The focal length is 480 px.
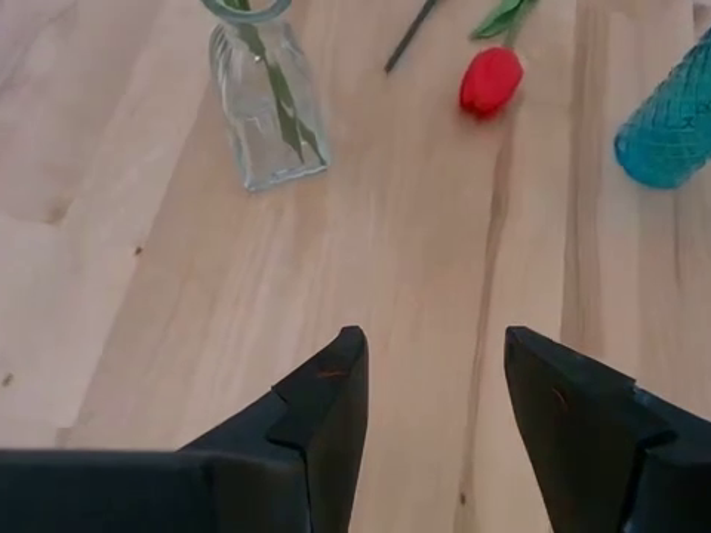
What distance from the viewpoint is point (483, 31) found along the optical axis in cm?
34.0

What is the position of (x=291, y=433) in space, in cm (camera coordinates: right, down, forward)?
(-0.8, 2.1, 6.2)

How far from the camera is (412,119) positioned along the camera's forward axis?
311mm

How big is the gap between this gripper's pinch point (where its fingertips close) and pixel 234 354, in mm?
168

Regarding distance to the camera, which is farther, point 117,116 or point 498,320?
point 117,116

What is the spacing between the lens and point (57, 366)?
0.25 metres

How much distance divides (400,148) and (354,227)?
63mm

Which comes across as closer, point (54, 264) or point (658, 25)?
point (54, 264)

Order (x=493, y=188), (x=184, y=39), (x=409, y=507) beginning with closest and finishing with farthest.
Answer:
1. (x=409, y=507)
2. (x=493, y=188)
3. (x=184, y=39)

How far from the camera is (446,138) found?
0.31m

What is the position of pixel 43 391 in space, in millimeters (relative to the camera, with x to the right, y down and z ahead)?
(-152, 61, 244)

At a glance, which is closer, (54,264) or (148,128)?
(54,264)

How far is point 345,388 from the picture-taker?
77mm

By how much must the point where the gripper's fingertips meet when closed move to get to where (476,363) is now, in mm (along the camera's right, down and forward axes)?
(48, 33, 149)

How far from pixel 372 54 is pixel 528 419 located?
297mm

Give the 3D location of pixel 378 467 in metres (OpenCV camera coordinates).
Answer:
(0.012, 0.100, 0.237)

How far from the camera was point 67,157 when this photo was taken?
290mm

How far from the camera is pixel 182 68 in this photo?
317 millimetres

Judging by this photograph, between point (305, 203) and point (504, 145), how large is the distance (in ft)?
0.44

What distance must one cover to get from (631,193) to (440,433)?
0.654 ft

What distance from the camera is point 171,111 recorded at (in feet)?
1.00

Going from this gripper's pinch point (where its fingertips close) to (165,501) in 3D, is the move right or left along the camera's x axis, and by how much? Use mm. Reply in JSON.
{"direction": "left", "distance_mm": 33}

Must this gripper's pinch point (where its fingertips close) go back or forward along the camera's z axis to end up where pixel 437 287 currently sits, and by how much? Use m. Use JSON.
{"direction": "forward", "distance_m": 0.163}

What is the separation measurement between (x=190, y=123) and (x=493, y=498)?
0.27 m

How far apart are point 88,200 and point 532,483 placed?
286mm

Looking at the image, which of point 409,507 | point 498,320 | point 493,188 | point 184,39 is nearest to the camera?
point 409,507

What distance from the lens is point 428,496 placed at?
0.23 metres
